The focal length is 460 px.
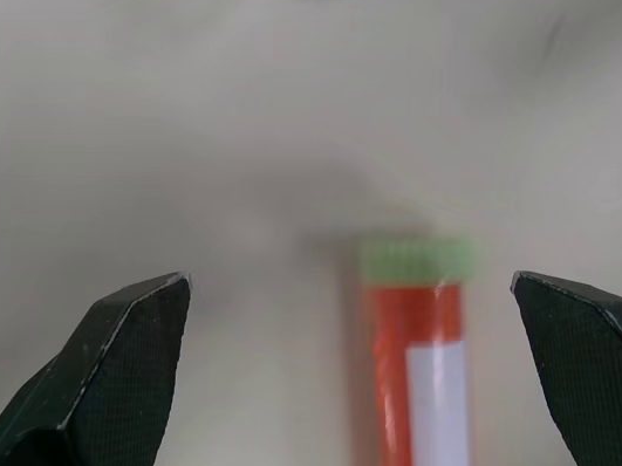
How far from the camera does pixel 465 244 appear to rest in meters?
0.148

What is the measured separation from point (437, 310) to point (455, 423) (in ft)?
0.110

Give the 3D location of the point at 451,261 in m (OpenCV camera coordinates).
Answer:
(0.045, 0.009, 0.149)

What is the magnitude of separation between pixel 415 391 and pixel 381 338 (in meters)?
0.018

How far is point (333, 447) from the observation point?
0.488 feet

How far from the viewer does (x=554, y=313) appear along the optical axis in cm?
8.5

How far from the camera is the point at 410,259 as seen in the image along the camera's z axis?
13.3 centimetres

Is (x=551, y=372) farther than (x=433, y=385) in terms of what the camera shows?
No

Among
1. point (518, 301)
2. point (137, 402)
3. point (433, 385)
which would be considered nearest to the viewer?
point (137, 402)

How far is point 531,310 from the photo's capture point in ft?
0.306

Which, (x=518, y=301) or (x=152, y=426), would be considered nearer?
(x=152, y=426)

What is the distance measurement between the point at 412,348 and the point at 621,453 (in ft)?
0.222

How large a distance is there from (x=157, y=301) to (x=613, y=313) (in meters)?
0.074

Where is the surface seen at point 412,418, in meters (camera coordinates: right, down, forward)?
(0.030, 0.054, 0.133)

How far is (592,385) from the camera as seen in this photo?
0.073 m

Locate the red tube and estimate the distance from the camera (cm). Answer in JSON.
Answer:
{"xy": [418, 377], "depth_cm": 13.1}

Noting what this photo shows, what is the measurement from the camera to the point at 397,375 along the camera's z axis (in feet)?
0.446

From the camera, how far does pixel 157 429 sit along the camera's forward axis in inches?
3.04
